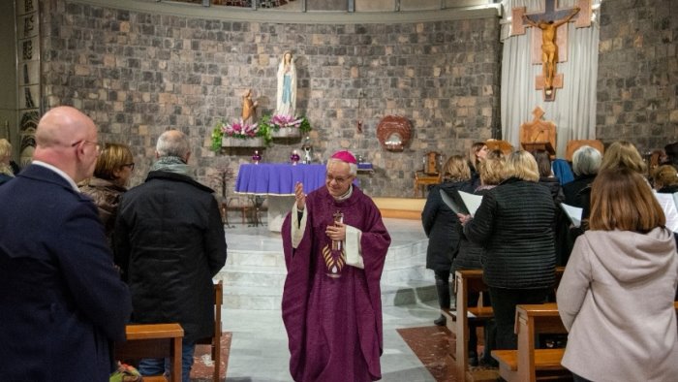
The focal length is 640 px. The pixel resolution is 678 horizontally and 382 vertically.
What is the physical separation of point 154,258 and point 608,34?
11916 millimetres

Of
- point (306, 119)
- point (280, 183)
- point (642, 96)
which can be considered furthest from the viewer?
point (306, 119)

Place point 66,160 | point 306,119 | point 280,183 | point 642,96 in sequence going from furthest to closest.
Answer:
point 306,119 > point 642,96 > point 280,183 > point 66,160

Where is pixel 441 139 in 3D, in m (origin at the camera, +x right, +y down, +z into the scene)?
(2.44, -1.24, 15.22)

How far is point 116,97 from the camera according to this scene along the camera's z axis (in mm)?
13977

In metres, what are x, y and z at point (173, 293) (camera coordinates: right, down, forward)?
(-0.87, 0.54, 3.35)

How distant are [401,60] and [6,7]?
8.68 m

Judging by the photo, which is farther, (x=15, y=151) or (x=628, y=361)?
(x=15, y=151)

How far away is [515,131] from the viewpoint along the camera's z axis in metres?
14.2

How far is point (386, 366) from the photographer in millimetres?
4945

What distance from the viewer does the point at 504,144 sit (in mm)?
12828

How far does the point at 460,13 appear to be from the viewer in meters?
15.0

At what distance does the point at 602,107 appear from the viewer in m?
12.9

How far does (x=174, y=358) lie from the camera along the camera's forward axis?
115 inches

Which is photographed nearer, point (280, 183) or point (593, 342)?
point (593, 342)

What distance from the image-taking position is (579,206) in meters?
4.48

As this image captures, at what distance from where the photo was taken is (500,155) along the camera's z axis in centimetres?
455

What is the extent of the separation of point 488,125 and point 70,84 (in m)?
9.12

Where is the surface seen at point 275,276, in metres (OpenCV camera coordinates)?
(-0.71, 0.97, 7.19)

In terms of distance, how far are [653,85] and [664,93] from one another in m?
0.29

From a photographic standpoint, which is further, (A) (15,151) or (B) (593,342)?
(A) (15,151)

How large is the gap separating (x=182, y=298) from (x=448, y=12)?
13134 mm

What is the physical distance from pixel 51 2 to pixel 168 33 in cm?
251
